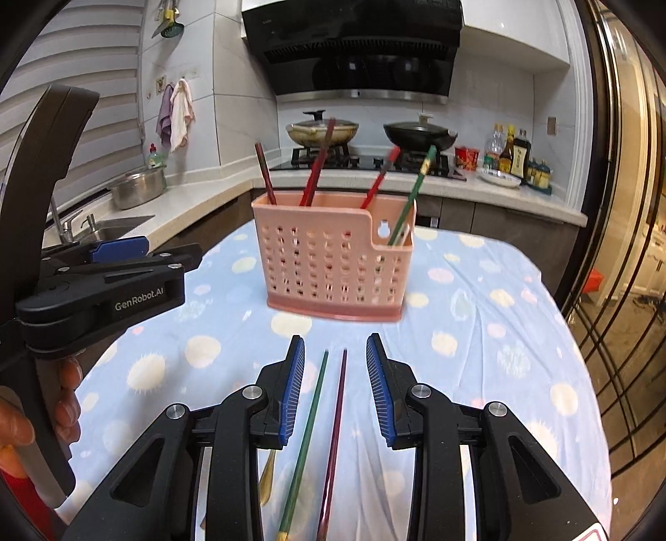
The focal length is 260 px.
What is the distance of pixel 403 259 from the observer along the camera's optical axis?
28.1 centimetres

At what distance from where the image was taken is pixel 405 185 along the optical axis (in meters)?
0.778

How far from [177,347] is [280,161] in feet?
3.684

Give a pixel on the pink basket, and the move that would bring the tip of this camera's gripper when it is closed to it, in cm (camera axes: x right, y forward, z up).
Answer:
(335,258), offset (0.0, 15.9, 6.0)

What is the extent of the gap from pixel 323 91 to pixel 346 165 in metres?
0.541

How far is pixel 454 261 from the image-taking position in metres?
0.452

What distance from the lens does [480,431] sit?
6.2 cm

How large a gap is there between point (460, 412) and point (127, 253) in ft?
0.776

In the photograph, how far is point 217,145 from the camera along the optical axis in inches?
32.54

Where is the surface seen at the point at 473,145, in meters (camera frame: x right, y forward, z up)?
(0.744, 1.103, 0.721)

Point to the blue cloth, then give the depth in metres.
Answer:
(479, 333), 0.300 metres

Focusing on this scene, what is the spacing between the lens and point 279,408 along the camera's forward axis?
2.92 inches

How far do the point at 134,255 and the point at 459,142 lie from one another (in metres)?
1.448

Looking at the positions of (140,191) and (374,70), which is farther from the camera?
(374,70)

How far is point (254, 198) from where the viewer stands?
2.994ft

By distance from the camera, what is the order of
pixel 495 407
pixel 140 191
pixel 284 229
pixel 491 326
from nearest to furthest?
pixel 495 407, pixel 284 229, pixel 491 326, pixel 140 191

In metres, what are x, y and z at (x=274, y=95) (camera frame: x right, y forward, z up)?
(-0.334, 1.138, 1.019)

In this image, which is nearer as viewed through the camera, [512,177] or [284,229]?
[284,229]

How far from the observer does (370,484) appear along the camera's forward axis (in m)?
0.163
